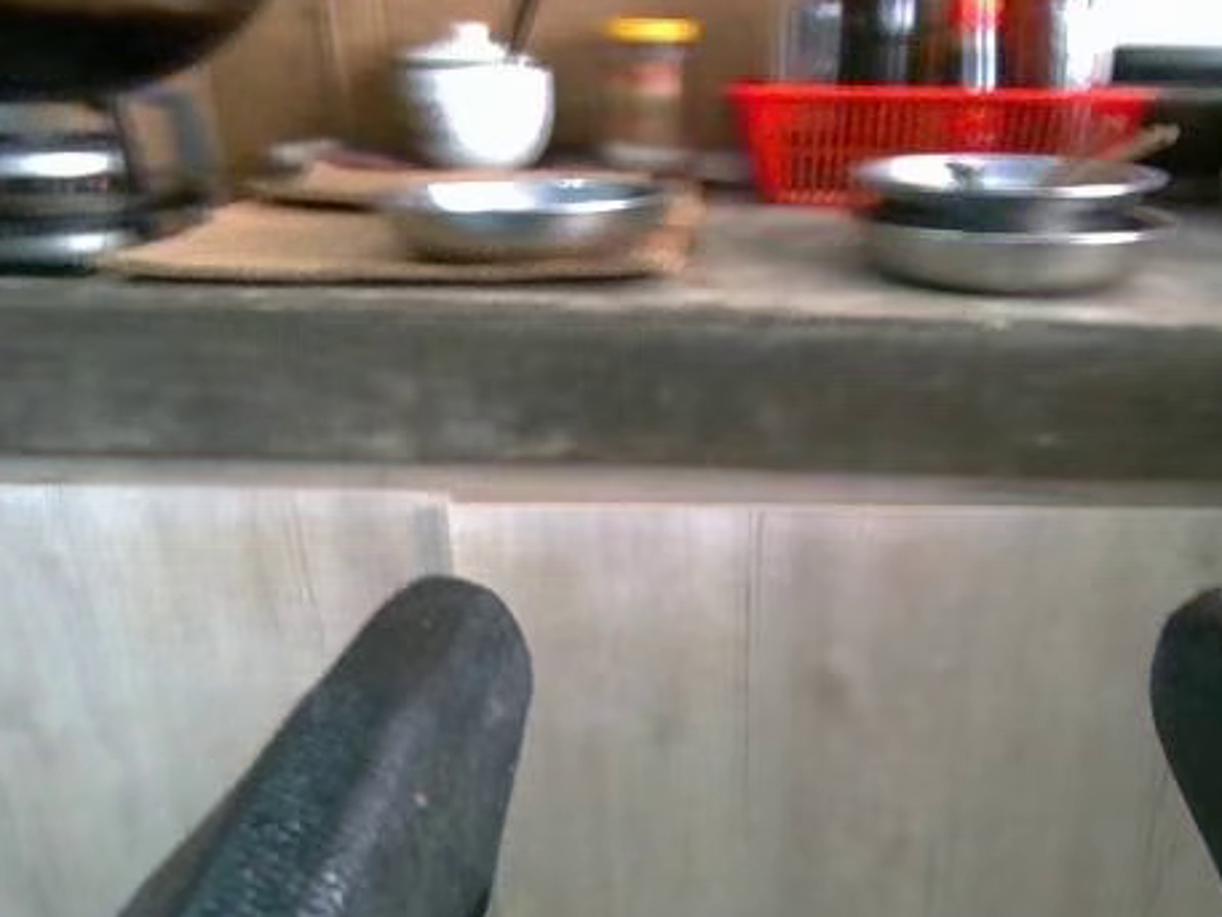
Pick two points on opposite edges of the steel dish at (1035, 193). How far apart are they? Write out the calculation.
True size ≈ 13.9 cm
Edge pixels: (859, 188), (1139, 197)
Size in the image = √((1139 − 859)² + (197 − 188)²) = 280 px
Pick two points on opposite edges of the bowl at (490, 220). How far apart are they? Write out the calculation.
True size ≈ 13.3 cm
Edge pixels: (392, 223), (664, 215)
Size in the image = √((664 − 392)² + (223 − 215)²) = 272 px
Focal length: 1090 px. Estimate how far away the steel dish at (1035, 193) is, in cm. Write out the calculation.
Distance = focal length × true size ÷ size in the image = 1090 × 13.9 ÷ 280 = 54.1 cm
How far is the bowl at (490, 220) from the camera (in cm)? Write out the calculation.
Distance = focal length × true size ÷ size in the image = 1090 × 13.3 ÷ 272 = 53.3 cm
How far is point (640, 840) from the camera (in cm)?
63.1
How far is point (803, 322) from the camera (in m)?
0.49
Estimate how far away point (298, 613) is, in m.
0.57
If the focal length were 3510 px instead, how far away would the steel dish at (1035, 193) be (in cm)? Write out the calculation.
Distance = focal length × true size ÷ size in the image = 3510 × 13.9 ÷ 280 = 174.2 cm
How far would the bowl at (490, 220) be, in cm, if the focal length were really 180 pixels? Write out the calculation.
Distance = focal length × true size ÷ size in the image = 180 × 13.3 ÷ 272 = 8.8 cm
